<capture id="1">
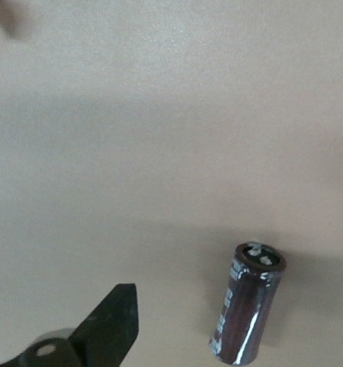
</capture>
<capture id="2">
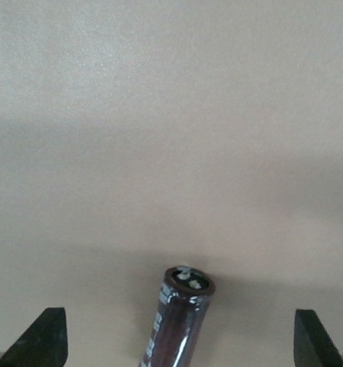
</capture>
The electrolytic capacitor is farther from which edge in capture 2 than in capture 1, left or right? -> right
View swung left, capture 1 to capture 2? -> no
